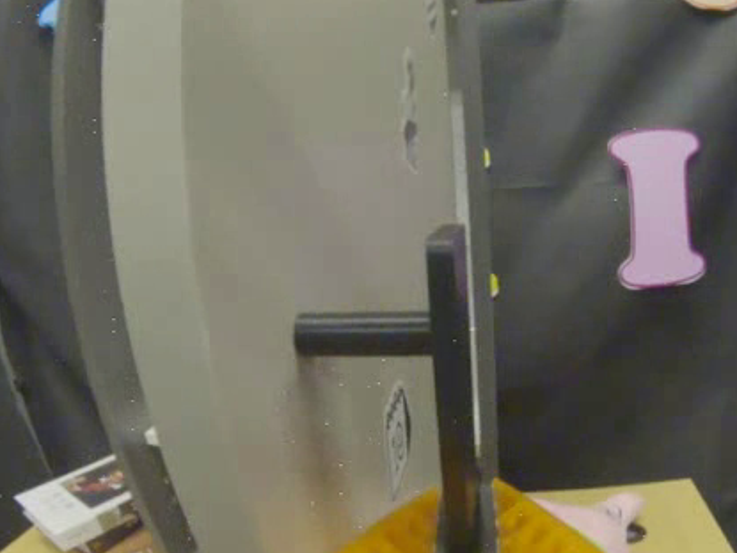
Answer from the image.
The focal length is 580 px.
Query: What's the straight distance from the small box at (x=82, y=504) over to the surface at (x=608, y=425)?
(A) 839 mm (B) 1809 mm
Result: (A)
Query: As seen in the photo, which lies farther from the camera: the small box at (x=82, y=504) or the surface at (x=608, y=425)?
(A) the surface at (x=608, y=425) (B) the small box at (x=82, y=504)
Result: (A)
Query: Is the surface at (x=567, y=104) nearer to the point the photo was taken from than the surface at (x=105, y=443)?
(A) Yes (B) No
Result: (A)
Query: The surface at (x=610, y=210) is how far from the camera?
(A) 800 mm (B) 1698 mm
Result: (A)
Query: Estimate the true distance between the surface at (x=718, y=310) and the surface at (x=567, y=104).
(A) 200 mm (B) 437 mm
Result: (B)
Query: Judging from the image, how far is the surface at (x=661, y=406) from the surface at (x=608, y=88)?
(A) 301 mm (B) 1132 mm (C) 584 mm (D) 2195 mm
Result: (C)
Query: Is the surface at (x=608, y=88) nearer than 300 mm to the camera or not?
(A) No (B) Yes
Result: (A)
